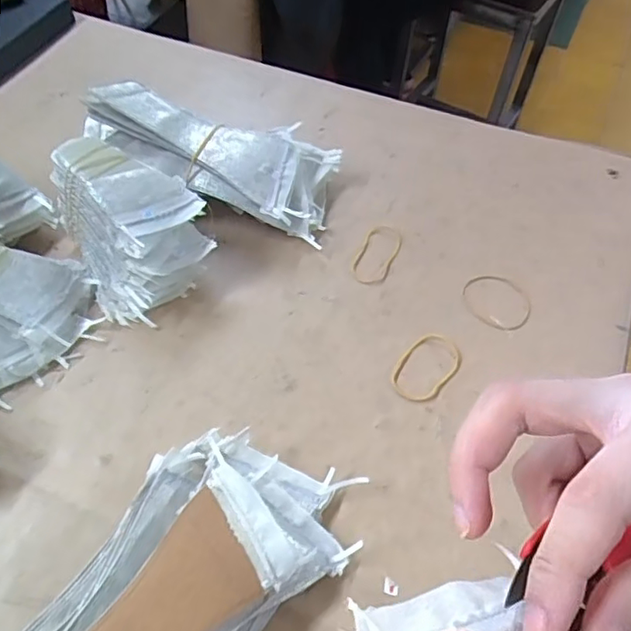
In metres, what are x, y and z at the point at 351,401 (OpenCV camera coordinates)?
(0.023, 0.056, 0.373)

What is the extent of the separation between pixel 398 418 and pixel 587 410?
0.605 feet

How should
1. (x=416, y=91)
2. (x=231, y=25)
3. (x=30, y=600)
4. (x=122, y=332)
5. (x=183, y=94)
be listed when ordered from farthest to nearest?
1. (x=416, y=91)
2. (x=231, y=25)
3. (x=183, y=94)
4. (x=122, y=332)
5. (x=30, y=600)

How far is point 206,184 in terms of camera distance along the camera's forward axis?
43.4cm

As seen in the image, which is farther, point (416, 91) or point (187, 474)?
point (416, 91)

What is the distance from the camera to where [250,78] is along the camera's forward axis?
0.558m

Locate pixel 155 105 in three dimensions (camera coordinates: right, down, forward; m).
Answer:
(-0.123, -0.161, 0.440)

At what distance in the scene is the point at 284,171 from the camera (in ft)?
1.443

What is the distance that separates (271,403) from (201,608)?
5.46 inches

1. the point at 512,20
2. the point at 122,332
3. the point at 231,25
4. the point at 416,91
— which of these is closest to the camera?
the point at 122,332

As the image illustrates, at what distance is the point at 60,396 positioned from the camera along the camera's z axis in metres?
0.367

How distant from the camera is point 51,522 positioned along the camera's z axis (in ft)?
1.056

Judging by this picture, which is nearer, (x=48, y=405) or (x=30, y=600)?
(x=30, y=600)

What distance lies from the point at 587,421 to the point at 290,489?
180 millimetres

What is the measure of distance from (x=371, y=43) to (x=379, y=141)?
3.459ft

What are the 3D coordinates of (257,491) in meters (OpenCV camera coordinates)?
(-0.031, 0.095, 0.309)

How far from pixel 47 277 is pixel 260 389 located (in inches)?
6.39

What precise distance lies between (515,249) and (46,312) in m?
0.342

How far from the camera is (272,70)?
571 millimetres

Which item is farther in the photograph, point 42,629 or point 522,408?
point 42,629

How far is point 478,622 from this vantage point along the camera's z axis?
6.54 inches

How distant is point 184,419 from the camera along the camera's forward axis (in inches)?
14.25

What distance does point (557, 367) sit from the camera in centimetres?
39.7
